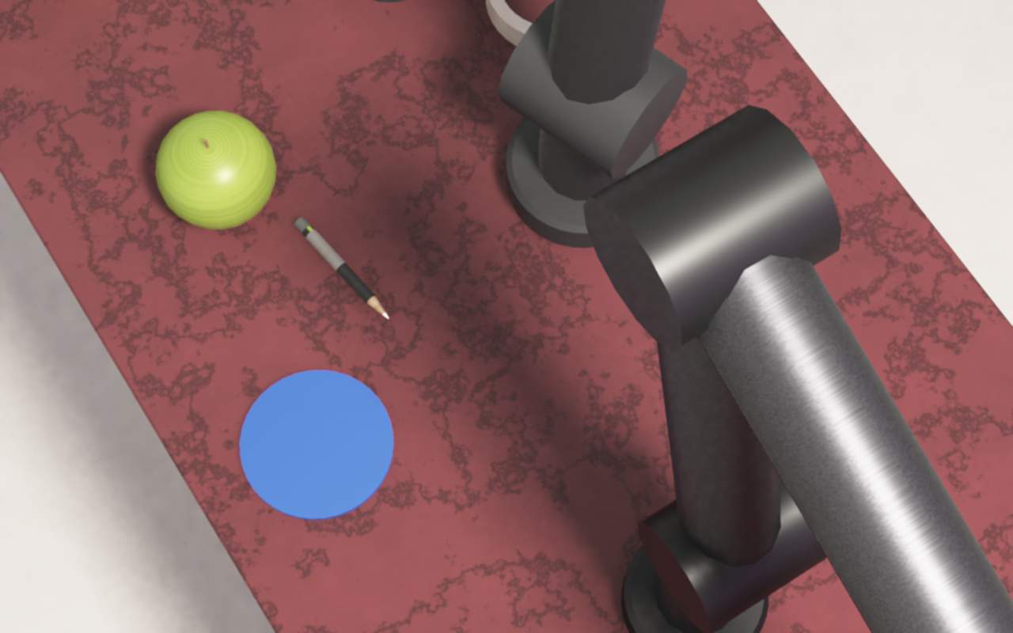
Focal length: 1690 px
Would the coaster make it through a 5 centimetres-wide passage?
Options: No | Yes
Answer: No
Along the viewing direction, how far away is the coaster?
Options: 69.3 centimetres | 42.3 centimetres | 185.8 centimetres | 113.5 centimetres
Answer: 113.5 centimetres
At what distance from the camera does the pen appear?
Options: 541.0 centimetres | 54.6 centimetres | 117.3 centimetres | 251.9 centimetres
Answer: 117.3 centimetres
